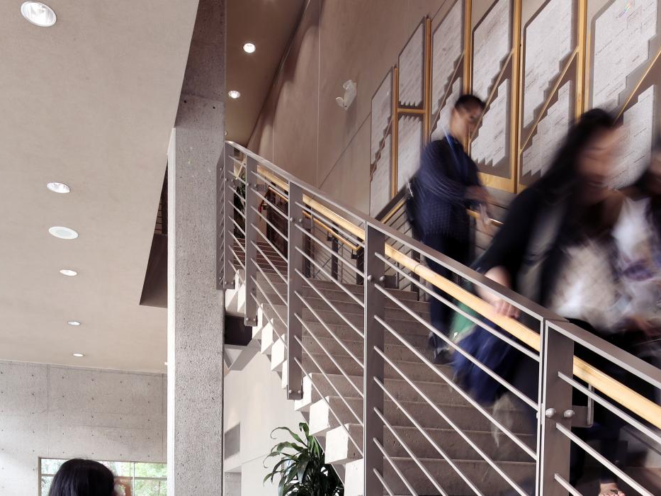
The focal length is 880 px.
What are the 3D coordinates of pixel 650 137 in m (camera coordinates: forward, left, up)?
(3.61, -1.30, 0.45)

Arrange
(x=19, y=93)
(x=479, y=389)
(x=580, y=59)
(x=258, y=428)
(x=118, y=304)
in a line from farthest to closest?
(x=118, y=304), (x=258, y=428), (x=19, y=93), (x=580, y=59), (x=479, y=389)

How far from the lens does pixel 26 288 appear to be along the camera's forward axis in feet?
33.9

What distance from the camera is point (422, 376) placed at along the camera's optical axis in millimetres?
3970

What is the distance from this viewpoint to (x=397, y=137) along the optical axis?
6570 millimetres

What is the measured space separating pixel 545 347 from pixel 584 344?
0.14 m

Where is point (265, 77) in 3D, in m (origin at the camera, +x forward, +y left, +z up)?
(12.04, 0.89, 2.33)

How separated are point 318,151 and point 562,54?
4735 millimetres

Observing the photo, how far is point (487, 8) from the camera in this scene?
5.27 meters

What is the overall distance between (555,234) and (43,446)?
1512 cm

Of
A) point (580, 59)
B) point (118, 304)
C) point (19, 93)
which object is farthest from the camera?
point (118, 304)

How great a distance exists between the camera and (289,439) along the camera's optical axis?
649cm

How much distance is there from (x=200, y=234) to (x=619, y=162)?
8.44 ft

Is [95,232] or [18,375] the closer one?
[95,232]

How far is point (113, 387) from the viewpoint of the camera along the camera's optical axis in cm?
1695

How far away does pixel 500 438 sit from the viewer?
10.9ft

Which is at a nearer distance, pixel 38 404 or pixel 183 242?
pixel 183 242

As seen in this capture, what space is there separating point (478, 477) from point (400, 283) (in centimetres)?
332

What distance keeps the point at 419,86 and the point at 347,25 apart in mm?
1955

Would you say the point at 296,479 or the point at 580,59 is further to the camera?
the point at 296,479

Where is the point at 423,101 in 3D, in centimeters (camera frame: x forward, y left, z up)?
(618, -65, 102)

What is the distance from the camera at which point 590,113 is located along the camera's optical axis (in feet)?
10.5

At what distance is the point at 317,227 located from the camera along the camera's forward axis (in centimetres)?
819
